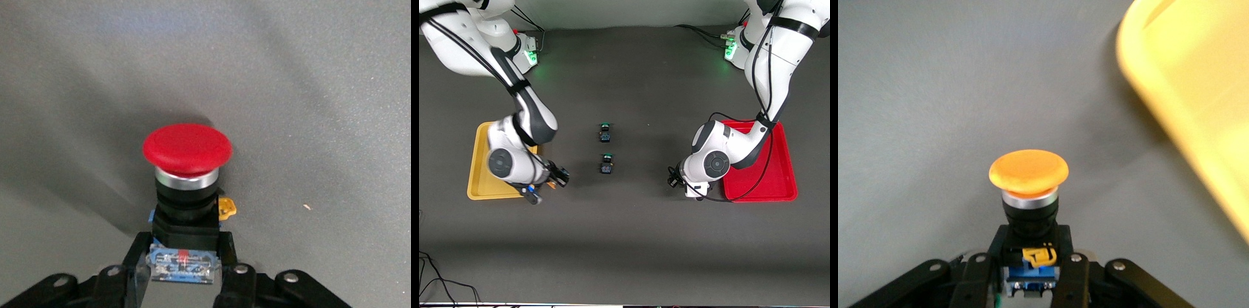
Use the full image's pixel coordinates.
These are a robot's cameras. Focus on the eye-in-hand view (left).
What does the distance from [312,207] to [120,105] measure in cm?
11.1

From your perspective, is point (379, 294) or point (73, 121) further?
point (379, 294)

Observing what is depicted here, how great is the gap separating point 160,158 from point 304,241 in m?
0.100

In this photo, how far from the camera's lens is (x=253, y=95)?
129mm

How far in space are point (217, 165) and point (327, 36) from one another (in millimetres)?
70

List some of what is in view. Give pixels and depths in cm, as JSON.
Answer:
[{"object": "red button", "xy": [186, 150], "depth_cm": 11.5}]

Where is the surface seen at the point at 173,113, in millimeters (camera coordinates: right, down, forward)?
(-15, -19, 134)

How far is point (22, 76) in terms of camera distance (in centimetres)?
13.0

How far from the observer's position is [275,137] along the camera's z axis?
137mm

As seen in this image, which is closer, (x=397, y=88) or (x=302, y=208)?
(x=397, y=88)

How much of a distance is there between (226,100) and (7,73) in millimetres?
101

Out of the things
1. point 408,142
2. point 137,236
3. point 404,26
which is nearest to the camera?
point 404,26

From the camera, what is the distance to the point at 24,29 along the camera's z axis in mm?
121

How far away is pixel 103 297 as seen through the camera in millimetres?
96

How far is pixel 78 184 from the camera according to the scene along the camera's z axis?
6.03 inches

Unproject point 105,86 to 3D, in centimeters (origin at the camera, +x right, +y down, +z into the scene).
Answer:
(-4.6, -3.1, 13.0)

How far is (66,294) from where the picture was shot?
0.105 meters

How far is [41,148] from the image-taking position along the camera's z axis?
5.70 inches
